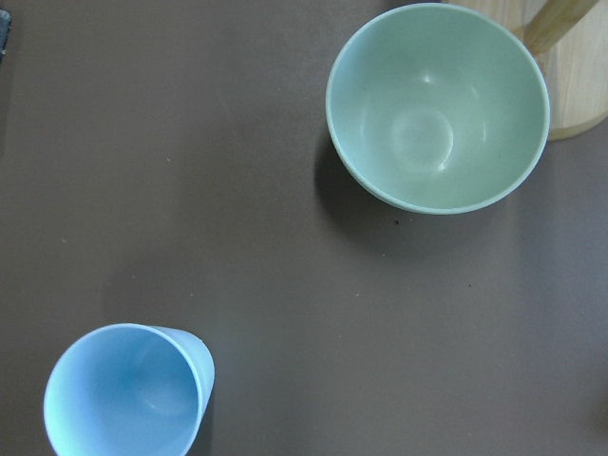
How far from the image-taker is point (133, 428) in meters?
0.264

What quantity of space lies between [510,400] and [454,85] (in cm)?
21.7

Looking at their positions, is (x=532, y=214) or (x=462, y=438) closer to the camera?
(x=462, y=438)

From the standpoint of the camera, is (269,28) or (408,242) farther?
(269,28)

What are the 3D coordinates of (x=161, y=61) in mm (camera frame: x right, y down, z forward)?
(-108, -124, 330)

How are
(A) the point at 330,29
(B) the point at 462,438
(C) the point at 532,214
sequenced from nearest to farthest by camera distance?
(B) the point at 462,438
(C) the point at 532,214
(A) the point at 330,29

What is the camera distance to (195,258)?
1.007 feet

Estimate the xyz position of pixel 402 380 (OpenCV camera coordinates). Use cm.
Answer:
(6.5, 10.3, 29.4)

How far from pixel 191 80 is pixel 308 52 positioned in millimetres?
90

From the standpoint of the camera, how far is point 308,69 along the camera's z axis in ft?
1.080

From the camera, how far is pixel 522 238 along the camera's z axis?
309 millimetres

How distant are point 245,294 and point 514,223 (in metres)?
0.196

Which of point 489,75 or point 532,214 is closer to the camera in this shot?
point 489,75

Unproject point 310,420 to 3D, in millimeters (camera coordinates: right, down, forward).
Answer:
(3, 128, 290)

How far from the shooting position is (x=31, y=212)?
1.024ft

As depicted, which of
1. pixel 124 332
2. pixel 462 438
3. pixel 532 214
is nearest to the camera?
pixel 124 332

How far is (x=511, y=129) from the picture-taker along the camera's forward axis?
0.282 meters

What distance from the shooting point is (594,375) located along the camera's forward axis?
0.295 meters

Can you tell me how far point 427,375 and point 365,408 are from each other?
0.047 meters

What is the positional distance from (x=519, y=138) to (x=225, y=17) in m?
0.229

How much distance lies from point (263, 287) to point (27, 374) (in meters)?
0.169

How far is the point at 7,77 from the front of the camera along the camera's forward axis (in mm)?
328

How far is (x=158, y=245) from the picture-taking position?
1.012ft
